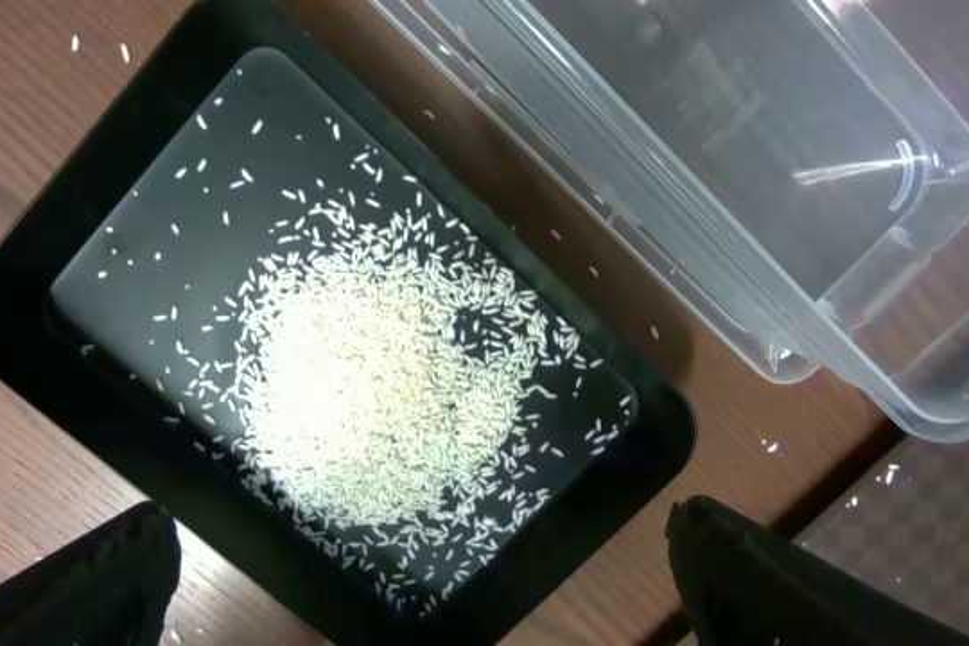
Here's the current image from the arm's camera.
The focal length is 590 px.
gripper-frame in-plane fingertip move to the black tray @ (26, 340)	17.7 centimeters to the left / 4.9 centimeters down
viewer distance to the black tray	26.1 centimeters
